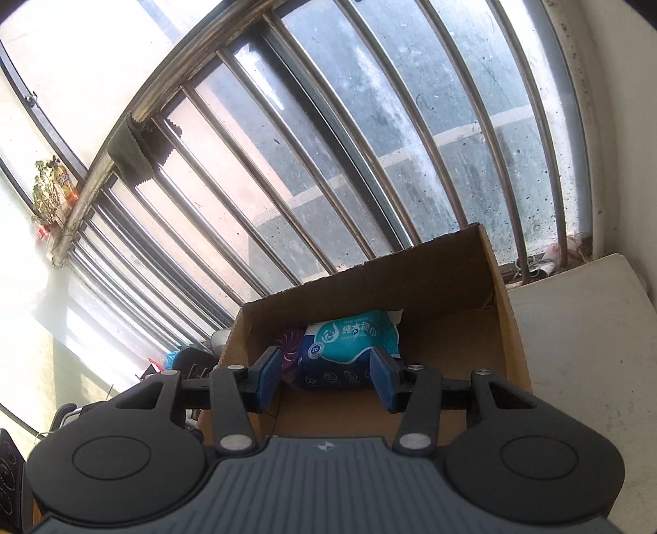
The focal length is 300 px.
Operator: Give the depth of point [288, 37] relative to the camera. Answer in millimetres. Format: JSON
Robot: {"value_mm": 411}
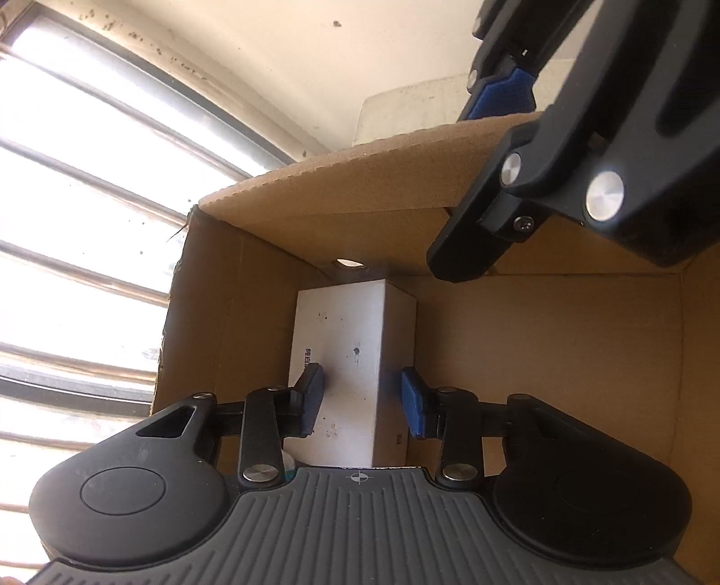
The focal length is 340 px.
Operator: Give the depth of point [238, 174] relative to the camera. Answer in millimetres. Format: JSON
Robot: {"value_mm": 590}
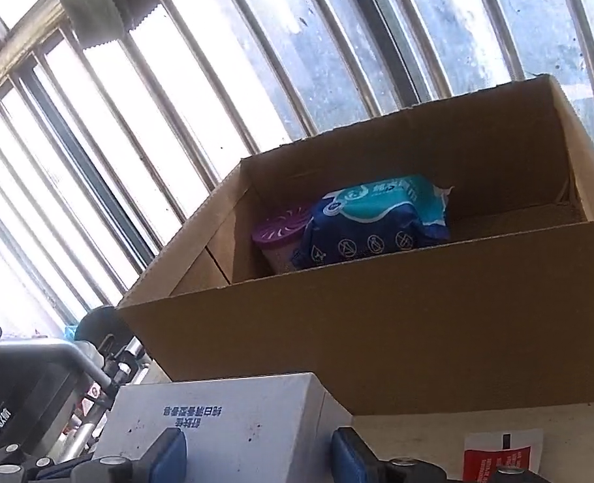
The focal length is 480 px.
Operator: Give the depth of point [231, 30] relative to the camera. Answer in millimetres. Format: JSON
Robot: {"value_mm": 789}
